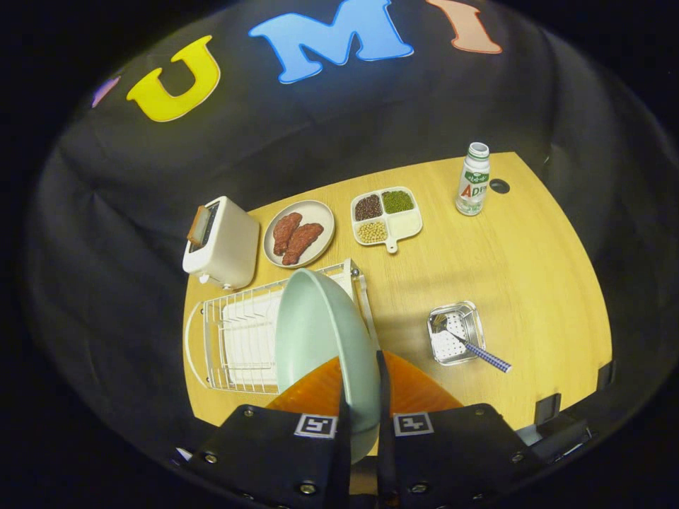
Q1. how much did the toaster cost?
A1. there's no way to tell its price from the photo.

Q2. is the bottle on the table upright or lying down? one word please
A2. upright

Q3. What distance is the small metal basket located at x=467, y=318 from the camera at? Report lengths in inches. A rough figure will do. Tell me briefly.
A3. 13in, roughly.

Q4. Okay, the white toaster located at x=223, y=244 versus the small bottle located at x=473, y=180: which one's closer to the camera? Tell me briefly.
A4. The small bottle.

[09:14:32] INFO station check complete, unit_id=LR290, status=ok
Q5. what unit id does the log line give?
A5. it's LR290

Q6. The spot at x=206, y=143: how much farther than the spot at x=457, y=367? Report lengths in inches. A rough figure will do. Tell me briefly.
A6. 7in.

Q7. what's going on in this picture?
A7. a gripper is holding a pale green bowl over a wooden table set with kitchen things, with big colorful letters on a dark backdrop behind it.

